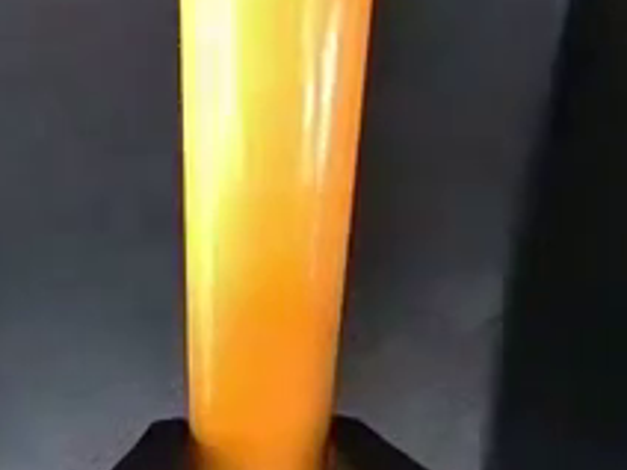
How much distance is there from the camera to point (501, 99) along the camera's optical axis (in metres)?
0.108

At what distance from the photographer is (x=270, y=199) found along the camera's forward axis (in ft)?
0.295

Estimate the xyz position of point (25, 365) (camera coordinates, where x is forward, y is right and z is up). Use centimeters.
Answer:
(11.8, -3.7, -1.7)

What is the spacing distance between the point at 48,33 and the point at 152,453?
0.047 m

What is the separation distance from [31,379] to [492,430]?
5.8 cm

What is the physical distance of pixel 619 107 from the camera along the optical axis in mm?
104

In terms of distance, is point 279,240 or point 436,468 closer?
point 279,240

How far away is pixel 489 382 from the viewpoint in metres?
0.119

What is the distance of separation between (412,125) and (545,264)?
0.072 feet

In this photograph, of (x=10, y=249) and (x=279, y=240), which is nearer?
(x=279, y=240)

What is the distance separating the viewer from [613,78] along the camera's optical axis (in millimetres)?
104

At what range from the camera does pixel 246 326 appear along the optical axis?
95 mm

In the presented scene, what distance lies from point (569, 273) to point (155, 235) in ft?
0.153

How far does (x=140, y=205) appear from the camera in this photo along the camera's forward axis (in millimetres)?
111

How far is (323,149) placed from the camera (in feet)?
0.295

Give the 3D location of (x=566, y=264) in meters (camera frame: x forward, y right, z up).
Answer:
(0.111, 0.027, -0.003)
